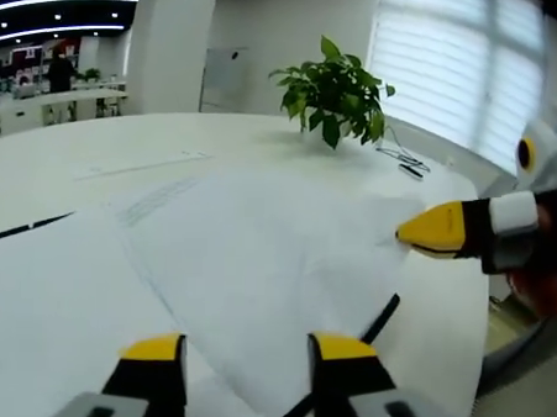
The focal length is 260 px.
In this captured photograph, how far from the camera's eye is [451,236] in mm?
128

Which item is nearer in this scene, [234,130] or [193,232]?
[193,232]

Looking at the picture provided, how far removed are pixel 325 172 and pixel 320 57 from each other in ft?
7.80

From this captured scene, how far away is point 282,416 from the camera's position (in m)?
0.12

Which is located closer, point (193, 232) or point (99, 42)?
point (193, 232)

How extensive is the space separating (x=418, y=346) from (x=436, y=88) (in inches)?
92.86

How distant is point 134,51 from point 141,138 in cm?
254.1

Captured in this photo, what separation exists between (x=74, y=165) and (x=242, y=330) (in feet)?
1.44

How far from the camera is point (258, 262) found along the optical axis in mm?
244

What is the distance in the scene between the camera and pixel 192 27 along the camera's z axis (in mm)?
2217

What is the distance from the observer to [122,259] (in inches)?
7.94

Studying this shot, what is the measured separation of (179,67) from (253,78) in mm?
963

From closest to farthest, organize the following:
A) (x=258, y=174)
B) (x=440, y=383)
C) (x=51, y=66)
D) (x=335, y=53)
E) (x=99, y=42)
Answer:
(x=440, y=383) → (x=258, y=174) → (x=335, y=53) → (x=51, y=66) → (x=99, y=42)

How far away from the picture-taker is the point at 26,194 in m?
0.25

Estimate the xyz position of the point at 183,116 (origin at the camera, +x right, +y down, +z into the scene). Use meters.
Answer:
(-0.373, -0.374, 0.948)

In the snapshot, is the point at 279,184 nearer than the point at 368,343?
No

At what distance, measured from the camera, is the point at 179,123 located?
2.673 feet

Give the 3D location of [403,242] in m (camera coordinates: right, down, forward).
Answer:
(0.084, 0.022, 0.158)

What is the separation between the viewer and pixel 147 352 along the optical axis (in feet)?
0.25

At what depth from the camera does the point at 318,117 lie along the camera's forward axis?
753 mm

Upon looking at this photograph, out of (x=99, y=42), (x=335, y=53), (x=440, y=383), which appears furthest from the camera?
(x=99, y=42)

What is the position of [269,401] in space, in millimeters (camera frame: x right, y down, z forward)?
(-2, 116, 125)

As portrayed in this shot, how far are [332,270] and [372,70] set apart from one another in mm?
2479
